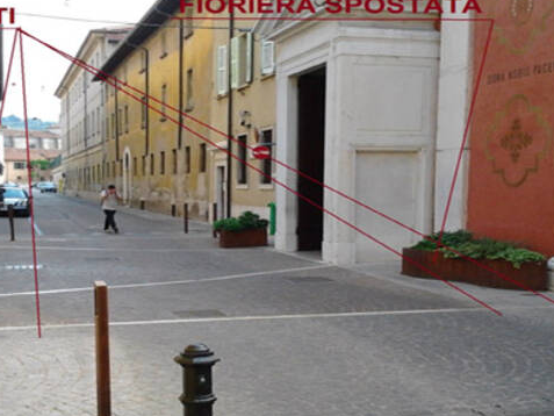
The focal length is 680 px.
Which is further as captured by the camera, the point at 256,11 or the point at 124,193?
the point at 124,193

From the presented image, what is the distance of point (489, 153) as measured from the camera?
11241mm

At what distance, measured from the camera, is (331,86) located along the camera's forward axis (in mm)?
12979

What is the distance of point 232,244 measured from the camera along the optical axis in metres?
16.3

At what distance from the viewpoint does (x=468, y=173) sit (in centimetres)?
1191

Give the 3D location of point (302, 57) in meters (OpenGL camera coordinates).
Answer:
(0.55, 3.21, -14.43)

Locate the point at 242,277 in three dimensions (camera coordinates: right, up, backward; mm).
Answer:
(-580, -1149, -11237)

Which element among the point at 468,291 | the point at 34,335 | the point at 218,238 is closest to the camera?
the point at 34,335

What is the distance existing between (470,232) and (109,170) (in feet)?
130

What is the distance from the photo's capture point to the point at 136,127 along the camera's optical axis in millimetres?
38995

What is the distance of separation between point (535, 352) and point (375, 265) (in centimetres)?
659

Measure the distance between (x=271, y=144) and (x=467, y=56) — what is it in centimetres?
638

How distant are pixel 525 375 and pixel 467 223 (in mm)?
6779

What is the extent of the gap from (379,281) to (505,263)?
1.96 metres

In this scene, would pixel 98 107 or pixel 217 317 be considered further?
pixel 98 107

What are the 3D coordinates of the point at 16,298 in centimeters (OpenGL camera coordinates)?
(-338, -117, -878)

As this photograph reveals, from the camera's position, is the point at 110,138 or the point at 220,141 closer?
the point at 220,141

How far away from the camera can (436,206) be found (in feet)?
42.3

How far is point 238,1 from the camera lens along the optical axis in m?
21.6

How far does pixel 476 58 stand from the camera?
38.4 feet

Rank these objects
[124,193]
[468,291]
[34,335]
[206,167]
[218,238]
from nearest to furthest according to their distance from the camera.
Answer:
[34,335] → [468,291] → [218,238] → [206,167] → [124,193]

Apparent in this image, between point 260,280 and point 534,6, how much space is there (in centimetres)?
592

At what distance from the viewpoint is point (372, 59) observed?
1277 centimetres
